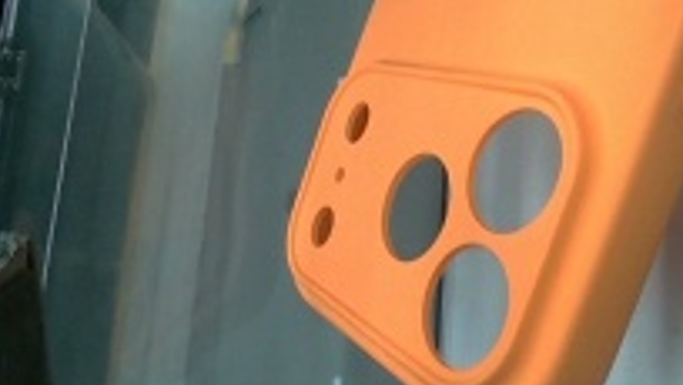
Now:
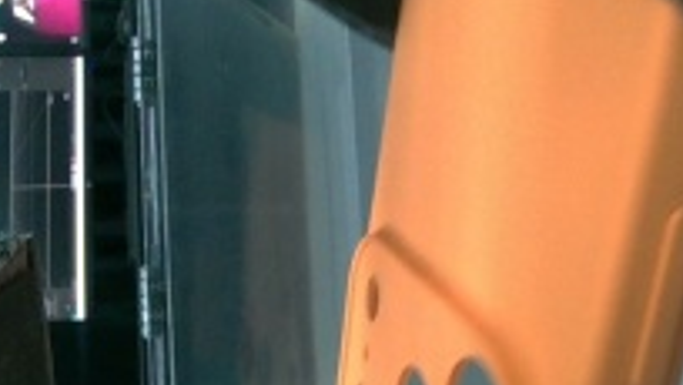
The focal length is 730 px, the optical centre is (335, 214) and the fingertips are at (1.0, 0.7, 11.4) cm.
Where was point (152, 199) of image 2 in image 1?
out of view
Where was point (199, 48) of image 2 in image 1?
[59, 62]
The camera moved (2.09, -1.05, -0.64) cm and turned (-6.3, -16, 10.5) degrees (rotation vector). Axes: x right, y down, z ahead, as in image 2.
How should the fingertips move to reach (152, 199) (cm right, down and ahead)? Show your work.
Same point in image 1: out of view, so can't triangulate
Depth ≈ 32.3 cm
Right of the camera = (x − centre x) × depth / focal length = (152 − 335) × 32.3 / 730 = -8.1 cm
Down from the camera = (y − centre y) × depth / focal length = (199 − 214) × 32.3 / 730 = -0.7 cm
Offset = (right, down, depth) − fingertips = (-8.1, -0.7, 32.3) − (1.0, 0.7, 11.4) = (-9.1, -1.4, 20.9) cm
Between the fingers? no
